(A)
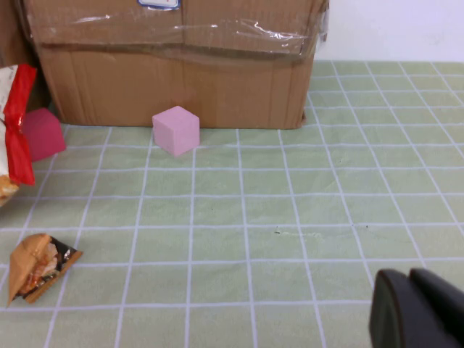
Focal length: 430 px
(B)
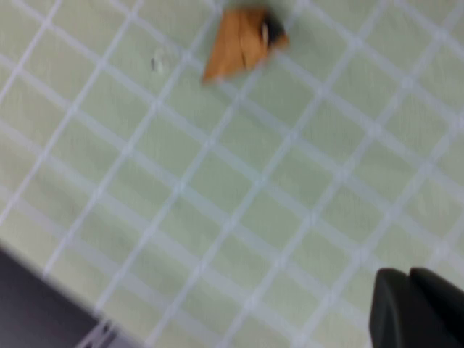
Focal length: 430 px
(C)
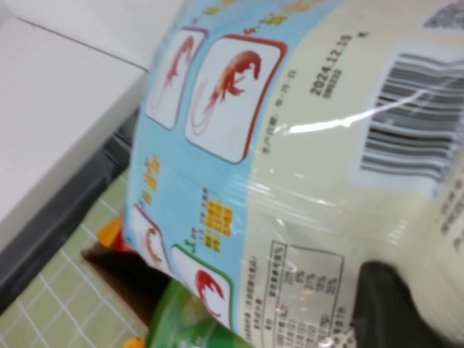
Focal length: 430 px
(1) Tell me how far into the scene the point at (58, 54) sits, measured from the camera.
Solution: It's about 71.6 cm away.
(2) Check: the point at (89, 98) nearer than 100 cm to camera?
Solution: yes
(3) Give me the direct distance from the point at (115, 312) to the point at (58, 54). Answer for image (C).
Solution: Best guess: 47.4 cm.
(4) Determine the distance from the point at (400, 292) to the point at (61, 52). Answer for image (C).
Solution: Straight line: 72.6 cm.
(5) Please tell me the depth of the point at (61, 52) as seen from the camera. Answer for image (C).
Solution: Somewhere near 71.5 cm.
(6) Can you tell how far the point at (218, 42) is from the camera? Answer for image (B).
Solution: I'd say 31.3 cm.
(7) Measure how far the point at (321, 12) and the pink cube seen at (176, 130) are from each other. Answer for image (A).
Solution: 16.3 cm
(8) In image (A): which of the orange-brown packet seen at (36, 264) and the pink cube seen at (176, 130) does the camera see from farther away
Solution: The pink cube is the farther one.
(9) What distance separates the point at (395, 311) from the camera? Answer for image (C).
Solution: Depth: 9.0 cm.
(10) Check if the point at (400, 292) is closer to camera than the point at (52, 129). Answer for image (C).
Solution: yes
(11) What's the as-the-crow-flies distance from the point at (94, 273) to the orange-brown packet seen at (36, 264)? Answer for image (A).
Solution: Approximately 4.0 cm.
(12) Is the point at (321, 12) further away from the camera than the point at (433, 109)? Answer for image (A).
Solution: no
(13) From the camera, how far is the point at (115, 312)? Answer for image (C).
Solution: 42.0 cm or so.
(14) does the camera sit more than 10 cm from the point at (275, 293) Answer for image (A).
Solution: yes
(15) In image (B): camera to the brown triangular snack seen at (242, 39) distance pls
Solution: That's 31.0 cm.
